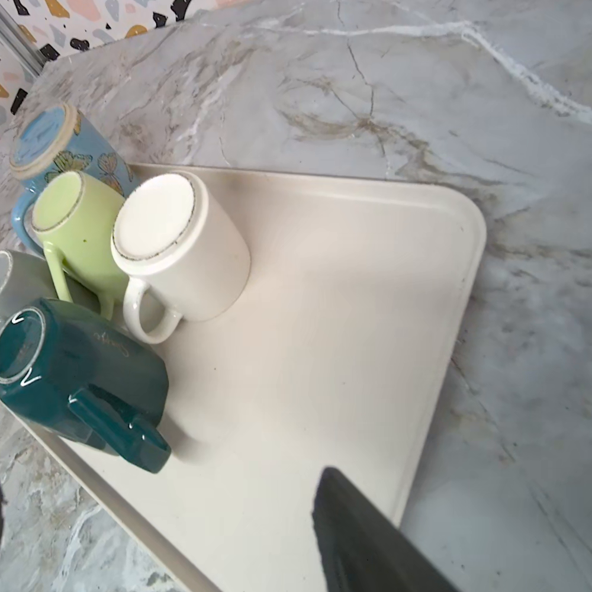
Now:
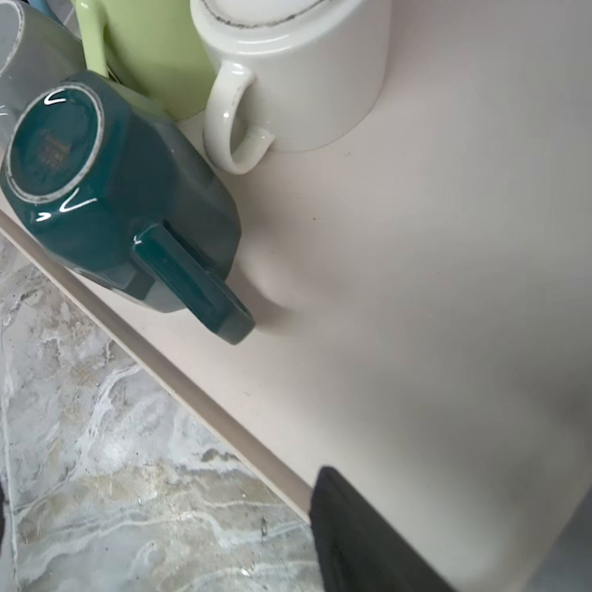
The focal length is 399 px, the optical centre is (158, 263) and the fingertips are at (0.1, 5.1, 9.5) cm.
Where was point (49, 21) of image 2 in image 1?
[33, 257]
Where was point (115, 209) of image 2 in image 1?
[53, 381]
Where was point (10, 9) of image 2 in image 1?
[4, 257]
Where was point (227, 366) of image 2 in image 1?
[162, 496]
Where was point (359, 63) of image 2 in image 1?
[217, 267]
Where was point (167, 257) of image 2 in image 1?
[93, 411]
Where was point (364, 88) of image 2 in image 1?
[233, 278]
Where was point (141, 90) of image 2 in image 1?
[96, 291]
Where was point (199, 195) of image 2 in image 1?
[120, 363]
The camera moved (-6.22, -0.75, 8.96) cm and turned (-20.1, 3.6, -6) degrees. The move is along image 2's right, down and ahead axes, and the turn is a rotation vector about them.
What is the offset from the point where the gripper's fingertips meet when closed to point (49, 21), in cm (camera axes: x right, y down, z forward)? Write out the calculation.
Same point in image 1: (33, 257)
Lens distortion: small, but non-square pixels can throw off triangulation
Depth ≈ 21.1 cm
Right of the camera ≈ -5.8 cm
Down from the camera ≈ -12.0 cm
From the fingertips = (right, down, depth) − fingertips = (-5.8, -12.0, 21.1) − (0.1, 5.1, 9.5) = (-5.9, -17.1, 11.6) cm
Would closing now pinch that exact spot? no
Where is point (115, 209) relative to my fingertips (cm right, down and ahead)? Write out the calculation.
Same point in image 1: (53, 381)
Lens distortion: small
Corrected for the turn = (53, 381) rotated by (20.1, -3.6, 6) degrees = (25, 226)
Disparity in x = 25 − 115 = -90 px
Pixels from centre = 25 − 158 = -133 px
Depth = (focal length × move right − pixels from centre × move ahead) / disparity = (399 × (-6.22) − (-133) × 8.96) / (-90) = (-2481.78 − (-1191.68)) / (-90) = -1290.1 / (-90) = 14.3 cm
Right of the camera = (x − centre x) × depth / focal length = (115 − 158) × 14.3 / 399 = -1.5 cm
Down from the camera = (y − centre y) × depth / focal length = (209 − 263) × 14.3 / 399 = -1.9 cm
From the fingertips = (right, down, depth) − fingertips = (-1.5, -1.9, 14.3) − (0.1, 5.1, 9.5) = (-1.6, -7.0, 4.8) cm
Would closing now pinch that exact spot? no
